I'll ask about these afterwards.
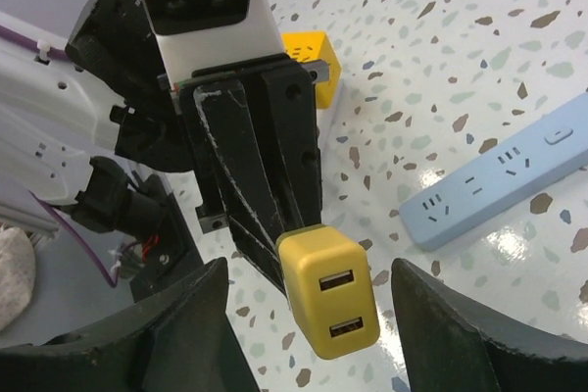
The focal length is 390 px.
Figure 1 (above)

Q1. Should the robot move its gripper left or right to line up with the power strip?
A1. right

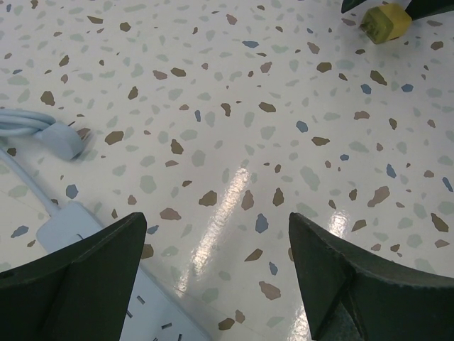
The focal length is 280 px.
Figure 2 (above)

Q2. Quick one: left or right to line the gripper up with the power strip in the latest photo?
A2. left

